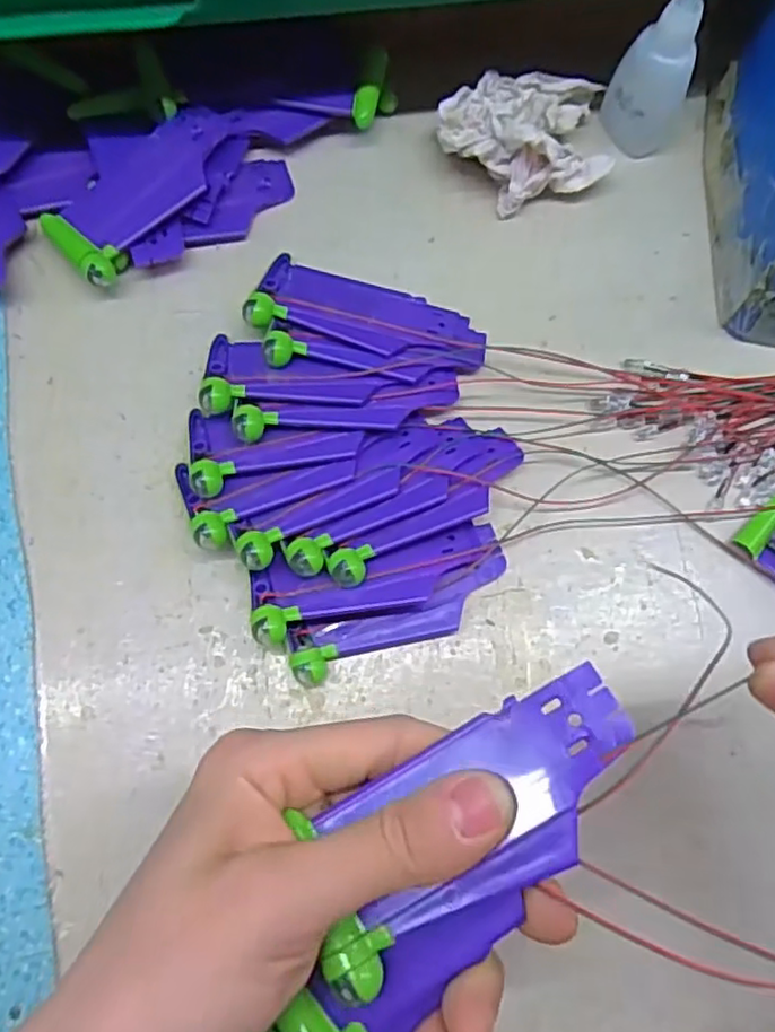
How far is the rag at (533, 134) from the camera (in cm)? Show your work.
Opposite edges: (445, 153), (608, 154)
Real span ≈ 7.3 cm
Span in pixels = sqrt((608 - 445)^2 + (154 - 153)^2) = 163 px
Focal length ≈ 720 px
Distance from the camera = focal length * real span / span in pixels = 720 * 7.3 / 163 = 32.2 cm
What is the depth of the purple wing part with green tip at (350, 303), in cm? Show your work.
Opposite edges: (250, 295), (486, 341)
Real span ≈ 10.3 cm
Span in pixels = sqrt((486 - 250)^2 + (341 - 295)^2) = 240 px
Distance from the camera = focal length * real span / span in pixels = 720 * 10.3 / 240 = 30.9 cm
